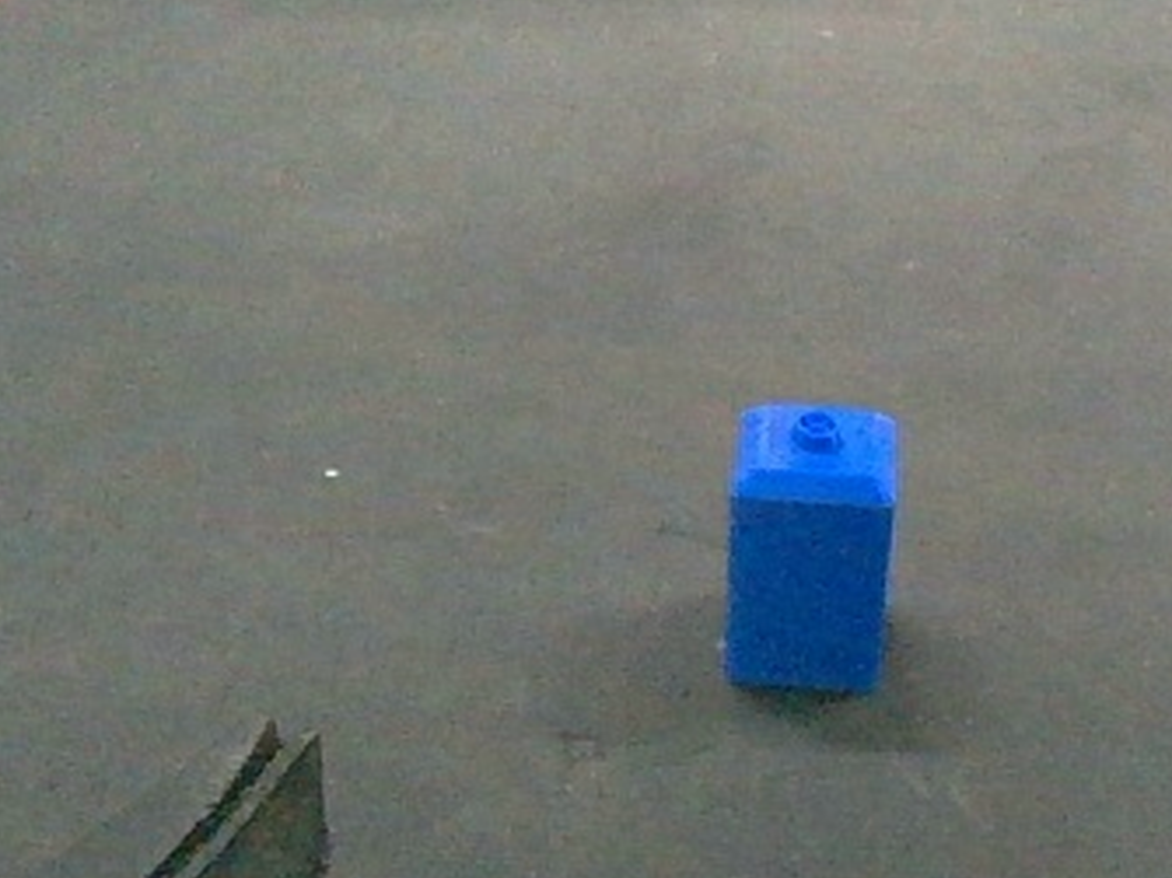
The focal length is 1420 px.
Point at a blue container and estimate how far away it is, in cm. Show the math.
Location: (813, 473)
Endpoints: (803, 686), (818, 406)
Span in pixels = √((818 - 803)² + (686 - 406)²) = 280 px
Physical span ≈ 8.1 cm
Depth = focal length × physical span / span in pixels = 1420 × 8.1 / 280 = 41.1 cm
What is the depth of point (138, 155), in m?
0.756
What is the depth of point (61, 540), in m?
0.454
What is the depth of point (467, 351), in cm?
57.8
